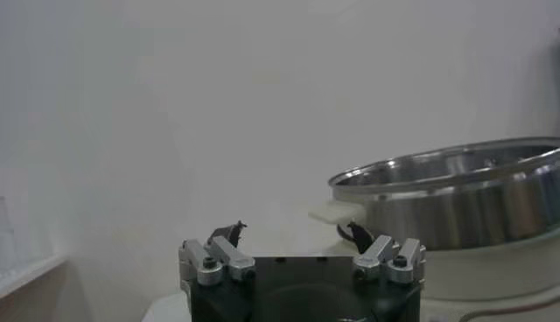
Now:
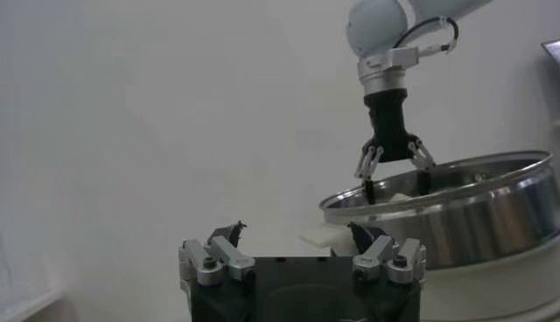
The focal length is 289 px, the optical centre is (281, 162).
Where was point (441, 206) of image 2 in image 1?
[454, 189]
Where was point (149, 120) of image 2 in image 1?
[153, 89]
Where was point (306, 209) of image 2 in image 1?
[309, 187]
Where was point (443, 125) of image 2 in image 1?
[451, 109]
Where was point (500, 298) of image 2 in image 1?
[504, 281]
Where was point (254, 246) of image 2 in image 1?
[255, 220]
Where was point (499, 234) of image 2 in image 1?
[510, 218]
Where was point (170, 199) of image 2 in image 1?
[173, 170]
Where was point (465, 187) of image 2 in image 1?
[479, 171]
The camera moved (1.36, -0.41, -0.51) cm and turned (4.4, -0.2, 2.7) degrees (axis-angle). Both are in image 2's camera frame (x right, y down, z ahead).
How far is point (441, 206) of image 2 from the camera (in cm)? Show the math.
Match in image 1: (454, 189)
Lens distortion: small
Corrected for the turn = (454, 189) rotated by (-4.4, 0.2, -2.7) degrees = (459, 203)
Parallax in x = 459 - 441 = 18 px
Pixels from centre = 459 - 281 = 178 px
Depth = (focal length × move right - pixels from centre × move ahead) / parallax = (289 × 1.36 - 178 × (-0.51)) / 18 = (393.04 - (-90.78)) / 18 = 483.82 / 18 = 26.9 cm
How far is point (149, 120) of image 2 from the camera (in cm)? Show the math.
Match in image 1: (153, 89)
Lens distortion: small
Corrected for the turn = (153, 89) rotated by (-4.4, 0.2, -2.7) degrees = (153, 118)
Parallax in x = 153 - 149 = 4 px, too small to triangulate
Estimated depth ≈ 68.0 cm
